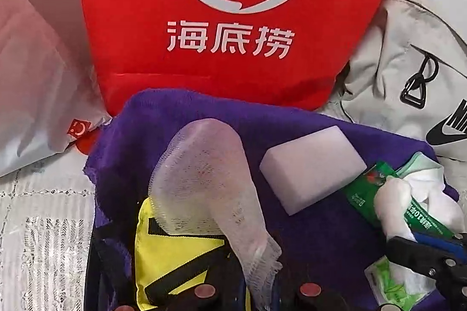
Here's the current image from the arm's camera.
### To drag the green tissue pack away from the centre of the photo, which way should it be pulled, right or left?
right

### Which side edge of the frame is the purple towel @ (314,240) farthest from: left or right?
left

